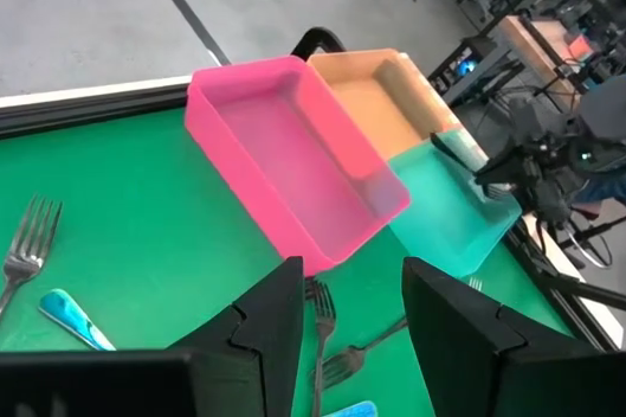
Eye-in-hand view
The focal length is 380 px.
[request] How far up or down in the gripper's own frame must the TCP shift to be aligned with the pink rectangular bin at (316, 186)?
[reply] Down 9.3 cm.
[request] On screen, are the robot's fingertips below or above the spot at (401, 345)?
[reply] Above.
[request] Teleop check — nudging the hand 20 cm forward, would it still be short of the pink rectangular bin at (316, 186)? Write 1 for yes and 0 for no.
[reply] 1
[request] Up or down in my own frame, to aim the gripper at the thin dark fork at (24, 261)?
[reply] Down.
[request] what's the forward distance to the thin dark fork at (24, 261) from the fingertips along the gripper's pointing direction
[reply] Approx. 16.5 cm.
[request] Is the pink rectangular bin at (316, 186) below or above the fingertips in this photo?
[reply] Above.
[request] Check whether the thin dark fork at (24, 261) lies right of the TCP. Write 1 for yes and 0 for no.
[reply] 0
